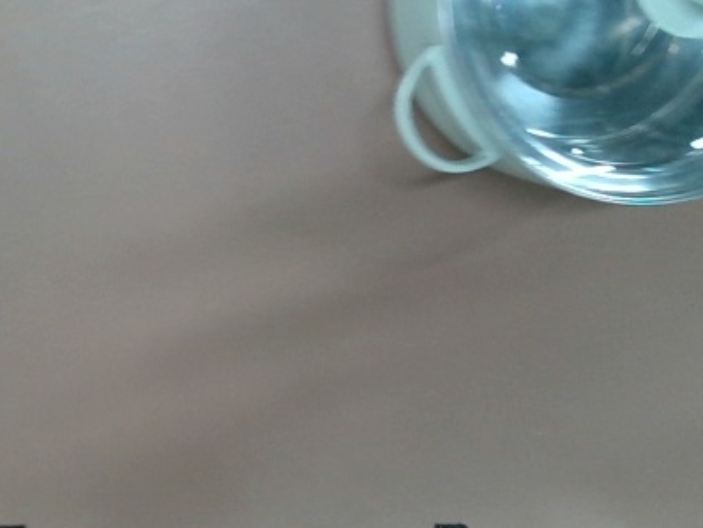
Q: Compute the depth of point (672,325) in camera coordinates. (in mm)
A: 573 mm
Q: Point (147,507) or point (675,6), farther from camera?
A: point (147,507)
Q: In terms of distance from the camera, does point (89,491) exceed point (583,175)?
A: yes
